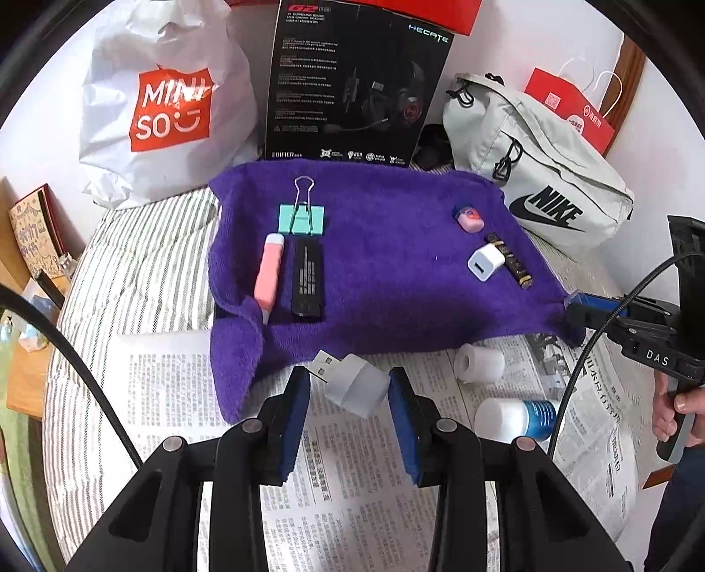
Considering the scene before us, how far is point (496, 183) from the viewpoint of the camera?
310 millimetres

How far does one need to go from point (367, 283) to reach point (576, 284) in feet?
1.16

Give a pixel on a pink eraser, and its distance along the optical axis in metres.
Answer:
[469,219], 0.286 metres

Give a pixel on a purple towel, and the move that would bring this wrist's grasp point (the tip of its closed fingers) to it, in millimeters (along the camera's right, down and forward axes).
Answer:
(375, 282), offset (23, -55, 96)

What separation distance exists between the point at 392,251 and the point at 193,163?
23.1cm

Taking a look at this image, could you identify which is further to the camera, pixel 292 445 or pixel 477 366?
pixel 477 366

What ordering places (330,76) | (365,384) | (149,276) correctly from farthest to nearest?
(330,76), (149,276), (365,384)

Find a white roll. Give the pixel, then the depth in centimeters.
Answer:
(479,363), 17.3 centimeters

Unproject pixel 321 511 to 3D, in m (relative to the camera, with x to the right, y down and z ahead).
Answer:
(-0.016, 0.124, 0.128)

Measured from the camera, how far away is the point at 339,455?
0.15m

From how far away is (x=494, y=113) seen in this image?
24.9cm

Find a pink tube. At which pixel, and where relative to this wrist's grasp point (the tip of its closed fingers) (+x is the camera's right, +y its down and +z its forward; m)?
(269, 275), offset (-0.059, -0.058, 0.068)

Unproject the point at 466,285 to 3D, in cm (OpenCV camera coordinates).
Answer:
(11.5, -1.9, 24.6)

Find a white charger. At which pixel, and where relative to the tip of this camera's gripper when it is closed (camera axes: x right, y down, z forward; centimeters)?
[486, 263], offset (13.7, -7.7, 11.0)

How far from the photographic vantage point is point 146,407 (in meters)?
0.14

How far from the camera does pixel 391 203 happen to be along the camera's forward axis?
29.7 cm

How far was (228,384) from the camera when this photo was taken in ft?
0.45

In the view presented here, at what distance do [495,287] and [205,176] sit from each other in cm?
34.3

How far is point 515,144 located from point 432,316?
0.27m

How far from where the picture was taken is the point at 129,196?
222mm

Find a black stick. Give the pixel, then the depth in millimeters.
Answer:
[309,284], 200 millimeters

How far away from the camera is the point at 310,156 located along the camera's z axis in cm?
32.0

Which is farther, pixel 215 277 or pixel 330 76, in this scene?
pixel 330 76
